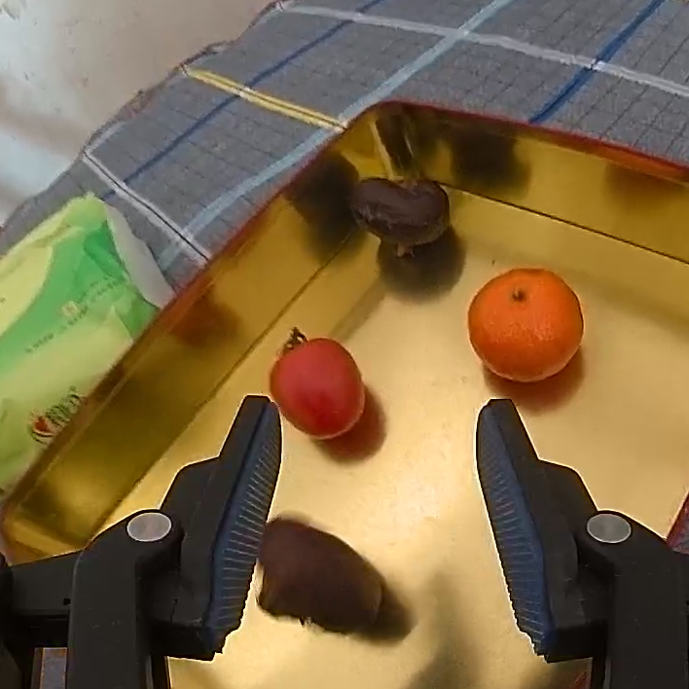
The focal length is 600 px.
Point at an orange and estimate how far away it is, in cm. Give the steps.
Pixel: (525, 315)
Edges: (468, 325), (583, 325)
Size in pixels = 583 - 468 = 115 px
Real size ≈ 3.8 cm
Distance = focal length · real size / size in pixels = 600 · 3.8 / 115 = 19.8 cm
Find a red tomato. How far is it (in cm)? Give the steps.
Pixel: (314, 380)
Edges: (275, 361), (362, 410)
Size in pixels = √((362 - 275)² + (410 - 361)²) = 100 px
Real size ≈ 3.4 cm
Distance = focal length · real size / size in pixels = 600 · 3.4 / 100 = 20.4 cm
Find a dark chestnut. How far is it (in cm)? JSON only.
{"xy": [320, 583], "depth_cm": 17.6}
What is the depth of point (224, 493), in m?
0.09
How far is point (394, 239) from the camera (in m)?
0.24
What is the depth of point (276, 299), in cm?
24.9
